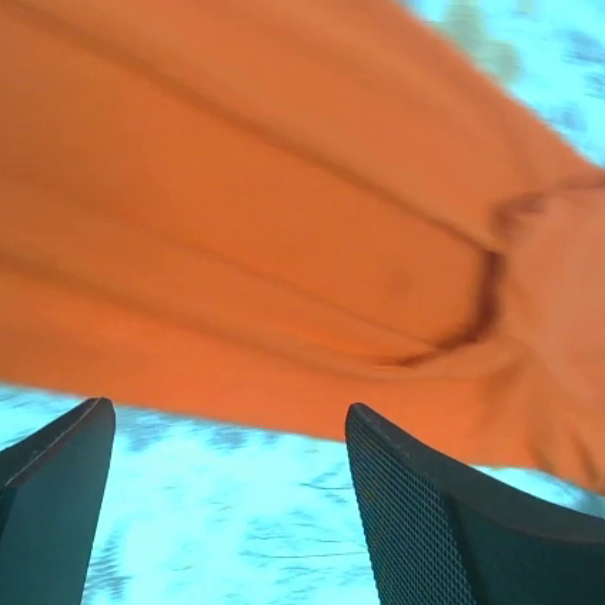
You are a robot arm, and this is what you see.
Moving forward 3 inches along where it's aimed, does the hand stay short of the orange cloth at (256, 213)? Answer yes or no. yes
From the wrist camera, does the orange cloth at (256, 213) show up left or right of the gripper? right
